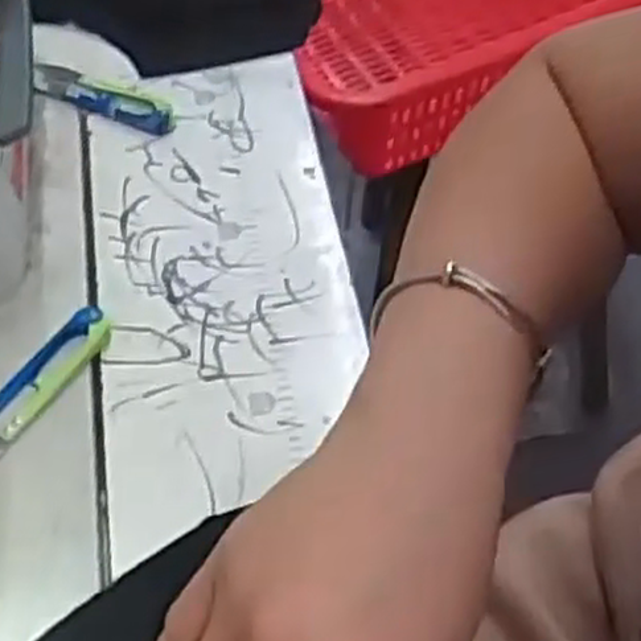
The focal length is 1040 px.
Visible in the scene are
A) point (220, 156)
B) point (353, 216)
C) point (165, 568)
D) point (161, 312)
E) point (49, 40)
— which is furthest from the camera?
point (353, 216)

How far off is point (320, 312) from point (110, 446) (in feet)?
0.355

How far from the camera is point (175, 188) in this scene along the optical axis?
51.8 centimetres

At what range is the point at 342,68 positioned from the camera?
3.065 ft

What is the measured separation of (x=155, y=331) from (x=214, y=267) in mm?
43

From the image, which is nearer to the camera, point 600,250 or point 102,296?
point 600,250

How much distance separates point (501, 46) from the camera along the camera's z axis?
29.59 inches

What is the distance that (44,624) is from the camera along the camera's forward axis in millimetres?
385

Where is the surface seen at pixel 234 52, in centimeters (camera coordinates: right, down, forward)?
(-4.8, -14.9, 57.1)

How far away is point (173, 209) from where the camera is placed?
509 millimetres

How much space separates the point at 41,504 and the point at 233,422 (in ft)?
0.271

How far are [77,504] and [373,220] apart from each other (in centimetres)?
106.9

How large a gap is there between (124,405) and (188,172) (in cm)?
13.7

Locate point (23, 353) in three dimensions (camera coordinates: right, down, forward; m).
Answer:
(-0.135, 0.015, 0.471)

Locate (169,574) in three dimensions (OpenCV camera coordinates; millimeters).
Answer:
(-56, 94, 393)

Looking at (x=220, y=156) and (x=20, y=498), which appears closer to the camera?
(x=20, y=498)

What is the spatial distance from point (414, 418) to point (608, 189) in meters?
0.140

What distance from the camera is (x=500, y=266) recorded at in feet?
1.288

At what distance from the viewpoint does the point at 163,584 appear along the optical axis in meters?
0.390

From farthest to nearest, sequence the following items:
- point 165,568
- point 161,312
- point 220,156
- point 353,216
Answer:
1. point 353,216
2. point 220,156
3. point 161,312
4. point 165,568

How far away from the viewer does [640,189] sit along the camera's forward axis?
1.327 ft

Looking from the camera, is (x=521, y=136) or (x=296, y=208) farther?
(x=296, y=208)

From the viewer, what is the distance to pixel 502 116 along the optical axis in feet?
1.359
